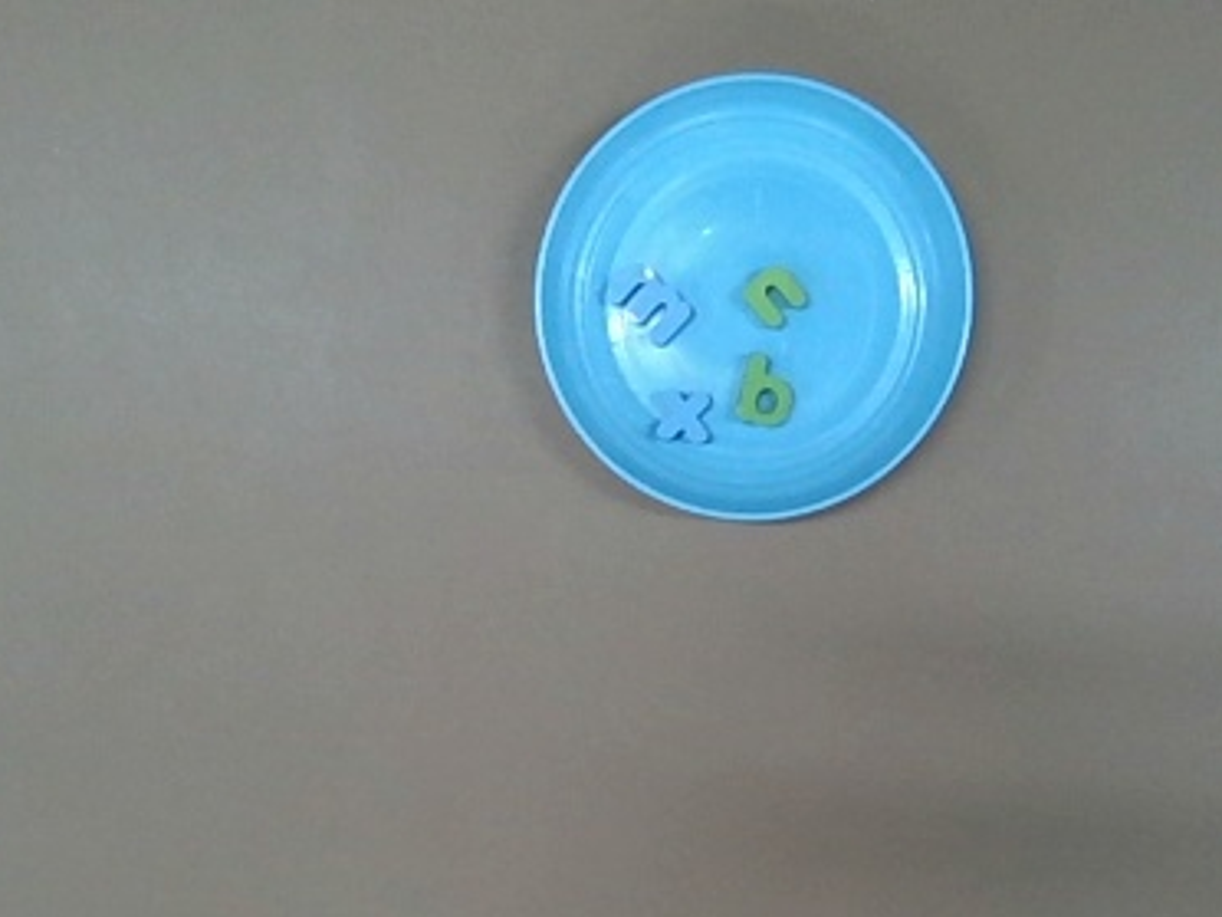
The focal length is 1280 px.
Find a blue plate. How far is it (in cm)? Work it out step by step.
Location: (757, 267)
Edges: (753, 77), (753, 517)
Apparent size = 517 - 77 = 440 px
Real size ~ 19.9 cm
Depth = focal length * real size / apparent size = 1280 * 19.9 / 440 = 57.9 cm
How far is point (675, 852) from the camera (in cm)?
64.5
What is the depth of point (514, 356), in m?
0.612
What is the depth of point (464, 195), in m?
0.601
